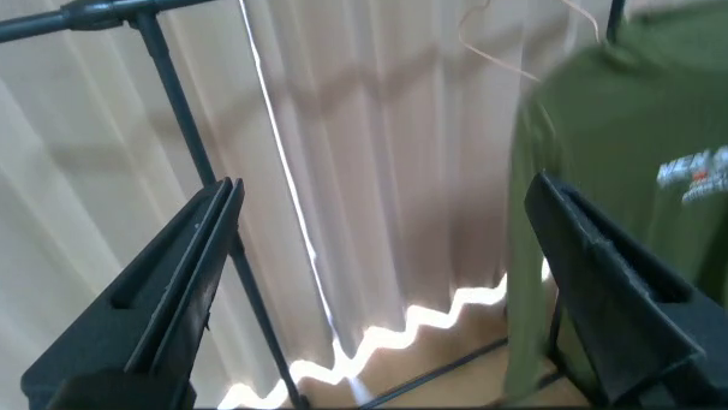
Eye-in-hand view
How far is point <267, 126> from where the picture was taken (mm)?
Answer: 792 millimetres
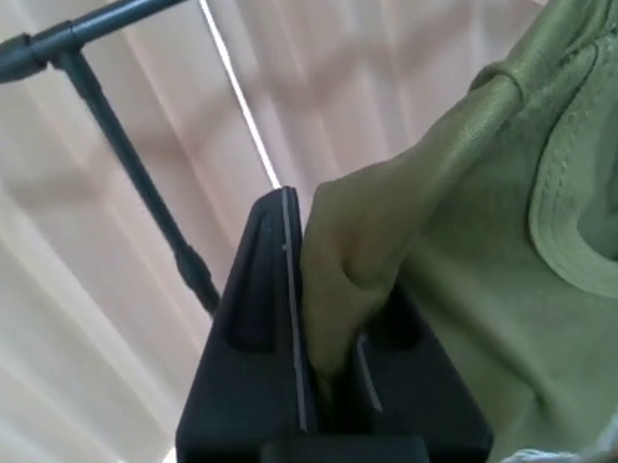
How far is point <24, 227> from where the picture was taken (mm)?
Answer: 803 millimetres
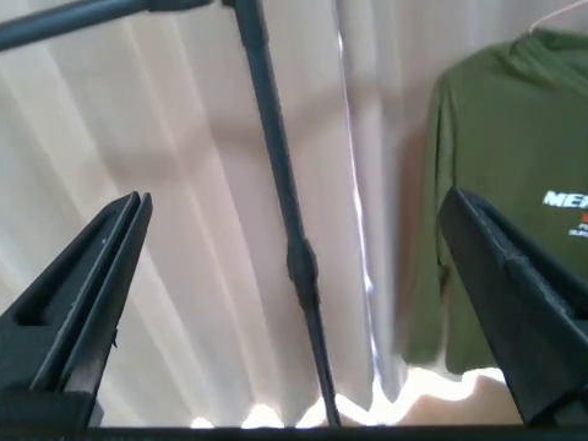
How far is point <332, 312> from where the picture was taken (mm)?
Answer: 875 millimetres
